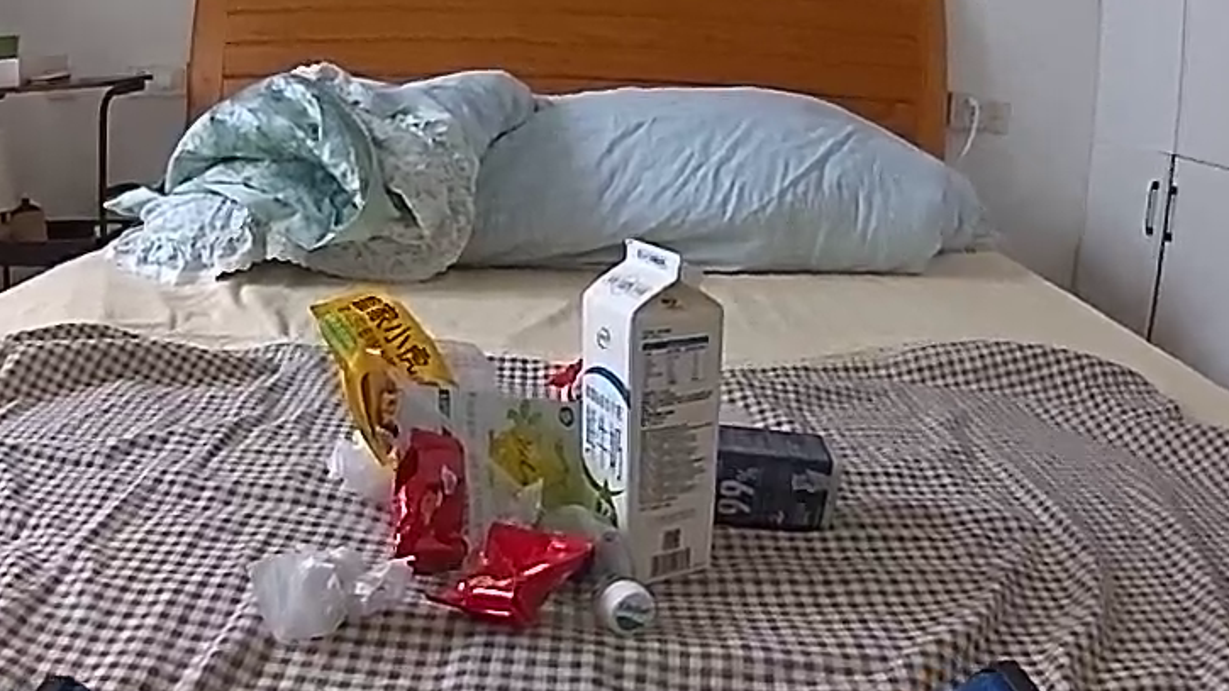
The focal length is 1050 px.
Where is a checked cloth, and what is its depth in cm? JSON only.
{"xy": [36, 549], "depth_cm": 66.5}
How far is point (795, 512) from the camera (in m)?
0.78
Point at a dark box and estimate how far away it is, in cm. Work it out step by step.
Location: (777, 481)
Edge pixels: (772, 530), (778, 428)
Span in pixels = sqrt((778 - 772)^2 + (530 - 428)^2) = 102 px
True span: about 7.8 cm
Depth = focal length * true span / span in pixels = 1050 * 7.8 / 102 = 80.3 cm
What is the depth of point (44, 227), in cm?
212.5
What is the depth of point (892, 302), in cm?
152.8
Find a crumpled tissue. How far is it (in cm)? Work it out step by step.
Location: (316, 591)
Edge pixels: (257, 602), (414, 586)
Span in pixels = sqrt((414 - 257)^2 + (602 - 586)^2) = 158 px
True span: about 9.2 cm
Depth = focal length * true span / span in pixels = 1050 * 9.2 / 158 = 61.1 cm
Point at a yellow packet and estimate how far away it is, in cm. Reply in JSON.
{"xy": [378, 363], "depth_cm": 73.2}
